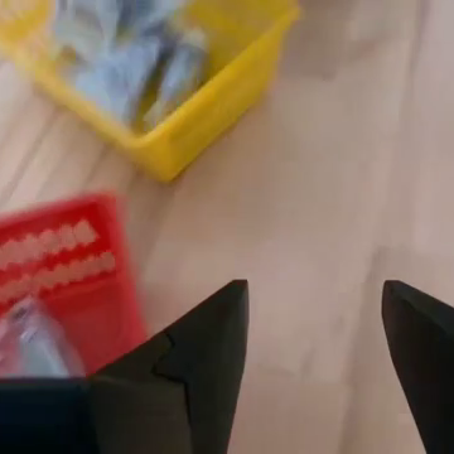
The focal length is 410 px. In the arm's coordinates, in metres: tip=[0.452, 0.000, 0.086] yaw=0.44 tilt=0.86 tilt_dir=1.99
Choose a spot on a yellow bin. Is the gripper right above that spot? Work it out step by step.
Yellow bin: pixel (245, 25)
Going straight down, the gripper lands at: (299, 367)
Offset right in the image ≈ -0.030 m
Offset up in the image ≈ 0.178 m
Image right, in the arm's axes = (cos(yaw), sin(yaw)) = (cos(0.44), sin(0.44)) = (0.905, 0.426)
Image up, in the arm's axes = (-sin(yaw), cos(yaw)) = (-0.426, 0.905)
Move = offset right × image right + offset up × image up = -0.030 × (0.905, 0.426) + 0.178 × (-0.426, 0.905) = (-0.103, 0.148) m
New position = tip + move = (0.452, 0.000) + (-0.103, 0.148) = (0.349, 0.148) m
Length of the move = √((-0.103)² + 0.148²) = 0.180 m
Lined up (within 0.02 m)? 0.180 ≥ 0.02, so no
